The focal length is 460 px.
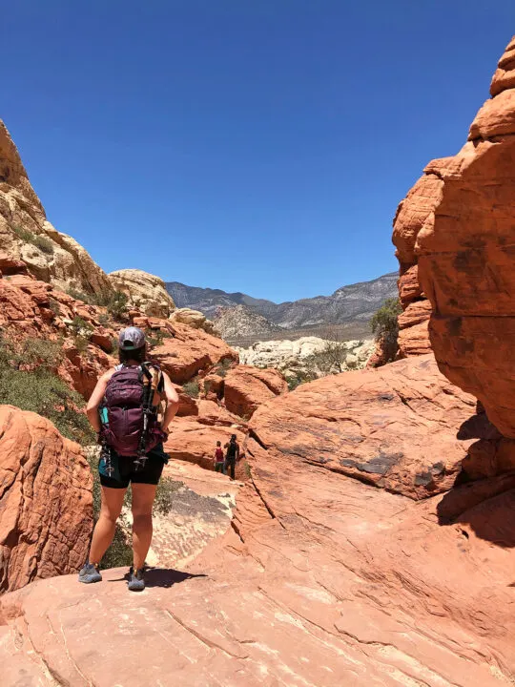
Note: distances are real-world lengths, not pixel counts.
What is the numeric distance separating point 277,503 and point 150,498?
3.08 m

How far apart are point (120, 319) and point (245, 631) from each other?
81.7 feet

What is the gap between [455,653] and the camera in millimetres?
3547

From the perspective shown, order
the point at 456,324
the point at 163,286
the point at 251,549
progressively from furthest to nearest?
the point at 163,286
the point at 251,549
the point at 456,324

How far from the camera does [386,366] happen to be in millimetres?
9211

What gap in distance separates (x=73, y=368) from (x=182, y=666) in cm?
1419

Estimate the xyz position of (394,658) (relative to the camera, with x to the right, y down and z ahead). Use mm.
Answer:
(999, 2301, 3348)

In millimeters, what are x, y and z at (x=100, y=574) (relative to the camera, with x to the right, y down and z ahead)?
(-1376, 2029, 4023)

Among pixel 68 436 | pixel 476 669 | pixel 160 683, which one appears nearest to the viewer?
pixel 160 683

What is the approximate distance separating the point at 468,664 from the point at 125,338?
12.1 ft

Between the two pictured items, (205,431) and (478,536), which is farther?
(205,431)

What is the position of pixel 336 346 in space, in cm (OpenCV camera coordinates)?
(752, 32, 4381)

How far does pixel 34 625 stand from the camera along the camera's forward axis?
121 inches

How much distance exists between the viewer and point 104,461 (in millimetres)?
3764

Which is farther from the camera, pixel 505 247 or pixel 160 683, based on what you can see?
pixel 505 247

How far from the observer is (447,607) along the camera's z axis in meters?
4.02

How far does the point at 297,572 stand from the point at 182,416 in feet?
60.3

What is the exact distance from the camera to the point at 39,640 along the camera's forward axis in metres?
2.90

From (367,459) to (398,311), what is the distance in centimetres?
1757

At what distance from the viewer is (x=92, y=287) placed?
97.8ft

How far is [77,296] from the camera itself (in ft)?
82.8

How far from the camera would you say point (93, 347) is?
57.1 feet

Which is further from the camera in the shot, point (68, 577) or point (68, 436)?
point (68, 436)
